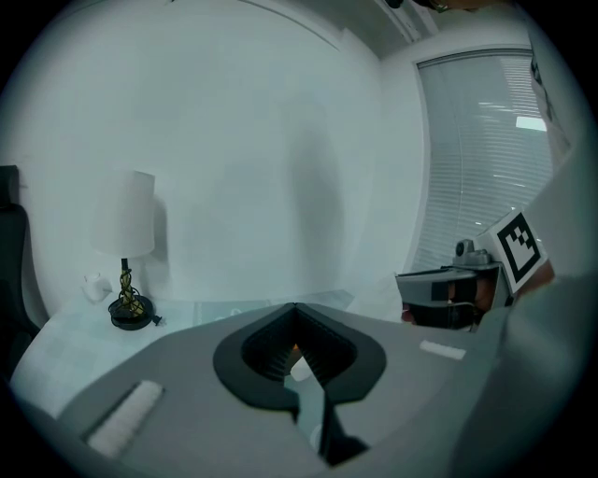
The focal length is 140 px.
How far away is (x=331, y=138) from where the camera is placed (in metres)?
0.534

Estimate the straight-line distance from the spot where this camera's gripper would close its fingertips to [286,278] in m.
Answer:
0.490

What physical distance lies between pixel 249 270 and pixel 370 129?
96.8 centimetres

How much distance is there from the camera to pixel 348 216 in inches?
27.22

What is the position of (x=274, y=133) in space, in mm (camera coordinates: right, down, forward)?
(-84, -361, 415)

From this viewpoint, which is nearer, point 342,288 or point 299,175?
point 299,175

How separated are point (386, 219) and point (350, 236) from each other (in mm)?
208

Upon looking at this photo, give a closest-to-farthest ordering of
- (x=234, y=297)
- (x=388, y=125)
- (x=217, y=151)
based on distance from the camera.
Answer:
(x=217, y=151) → (x=234, y=297) → (x=388, y=125)

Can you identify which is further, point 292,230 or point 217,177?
point 292,230

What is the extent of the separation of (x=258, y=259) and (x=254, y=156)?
352 mm

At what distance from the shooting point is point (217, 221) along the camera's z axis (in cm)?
39.8

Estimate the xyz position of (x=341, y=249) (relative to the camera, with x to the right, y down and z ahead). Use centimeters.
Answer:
(22.6, 6.2, 72.3)

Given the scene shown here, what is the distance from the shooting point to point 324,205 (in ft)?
1.962

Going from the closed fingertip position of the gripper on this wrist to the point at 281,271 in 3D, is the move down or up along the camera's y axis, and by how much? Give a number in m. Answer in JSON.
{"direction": "down", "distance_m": 0.082}

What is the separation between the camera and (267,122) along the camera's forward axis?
39.4cm

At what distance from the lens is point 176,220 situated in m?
0.333

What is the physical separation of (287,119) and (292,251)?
0.506 m

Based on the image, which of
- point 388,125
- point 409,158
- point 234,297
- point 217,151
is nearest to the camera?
point 217,151

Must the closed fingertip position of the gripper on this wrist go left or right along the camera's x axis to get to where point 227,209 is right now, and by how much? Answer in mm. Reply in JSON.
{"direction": "left", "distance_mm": 228}

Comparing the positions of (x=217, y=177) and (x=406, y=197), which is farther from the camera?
(x=406, y=197)

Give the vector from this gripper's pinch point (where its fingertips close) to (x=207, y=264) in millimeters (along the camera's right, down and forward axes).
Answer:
(-302, 34, 298)

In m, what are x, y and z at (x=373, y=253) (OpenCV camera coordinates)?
(0.402, 0.084, 0.706)

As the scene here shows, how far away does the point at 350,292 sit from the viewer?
785 millimetres

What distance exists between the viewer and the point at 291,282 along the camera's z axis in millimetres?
599

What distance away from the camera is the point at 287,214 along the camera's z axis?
516 mm

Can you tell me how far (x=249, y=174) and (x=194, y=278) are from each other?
384mm

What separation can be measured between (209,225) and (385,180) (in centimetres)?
84.4
